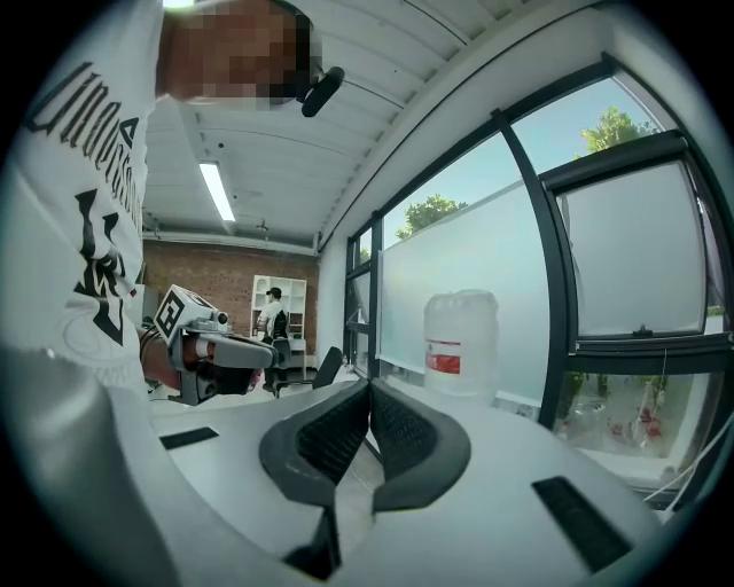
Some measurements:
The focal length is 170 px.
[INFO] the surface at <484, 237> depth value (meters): 0.9
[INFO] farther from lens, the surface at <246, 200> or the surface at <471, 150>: surface at <246, 200>
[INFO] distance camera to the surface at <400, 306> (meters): 1.7
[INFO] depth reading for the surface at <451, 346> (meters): 0.5
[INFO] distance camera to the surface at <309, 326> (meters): 3.5
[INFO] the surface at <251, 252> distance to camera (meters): 3.1
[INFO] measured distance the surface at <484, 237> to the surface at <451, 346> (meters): 0.8
